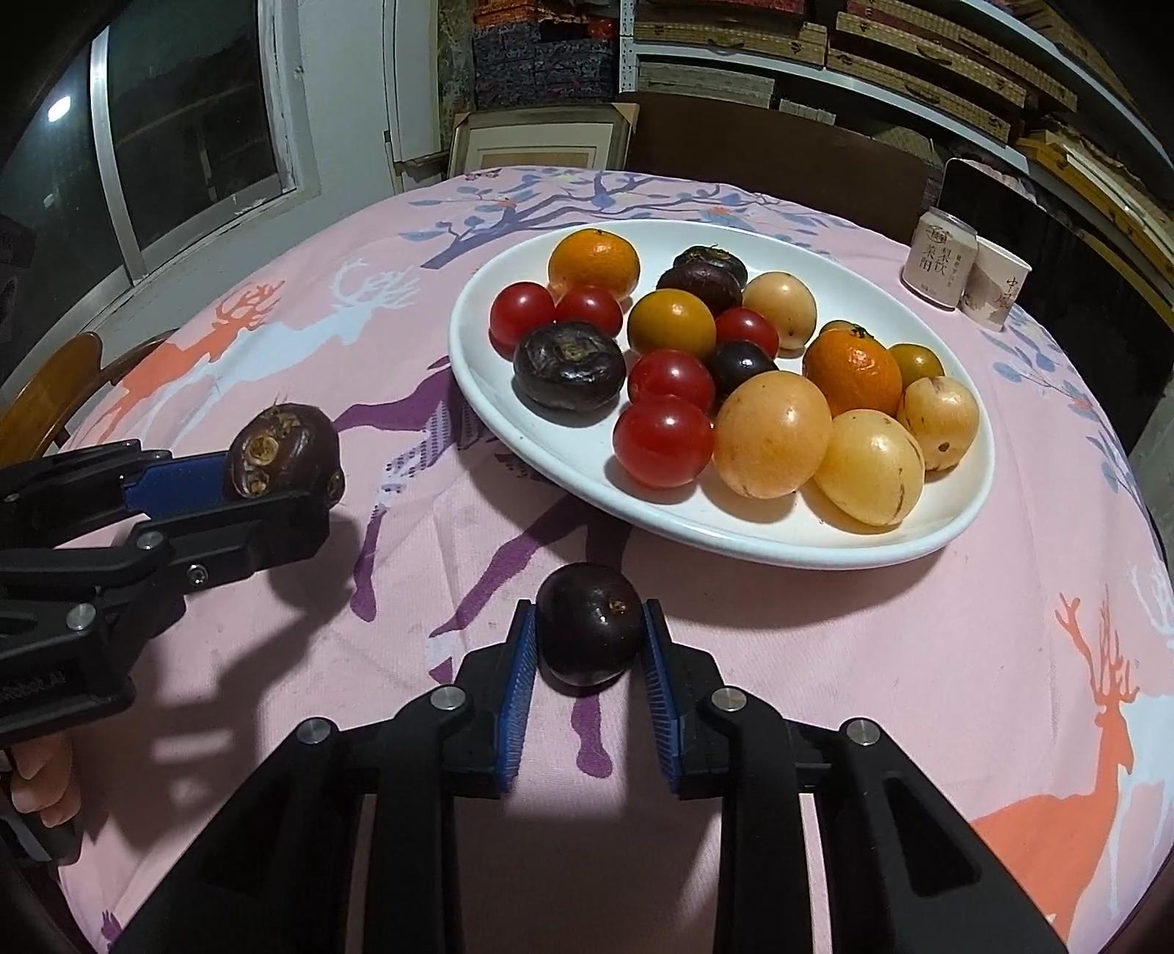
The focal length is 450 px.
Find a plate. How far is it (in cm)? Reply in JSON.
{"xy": [800, 528], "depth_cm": 14.1}
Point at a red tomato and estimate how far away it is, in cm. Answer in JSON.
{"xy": [662, 439], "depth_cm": 13.2}
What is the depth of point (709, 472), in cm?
15.6
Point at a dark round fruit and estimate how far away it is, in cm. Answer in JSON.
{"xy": [588, 610], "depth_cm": 10.9}
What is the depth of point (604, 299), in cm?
18.7
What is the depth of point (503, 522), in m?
0.150
